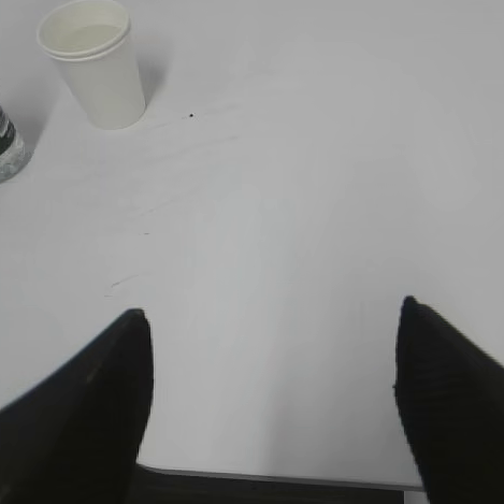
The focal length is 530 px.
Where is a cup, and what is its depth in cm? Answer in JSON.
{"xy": [97, 62], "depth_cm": 40.3}
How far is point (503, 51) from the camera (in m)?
0.51
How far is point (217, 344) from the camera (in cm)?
34.9
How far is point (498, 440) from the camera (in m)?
0.07
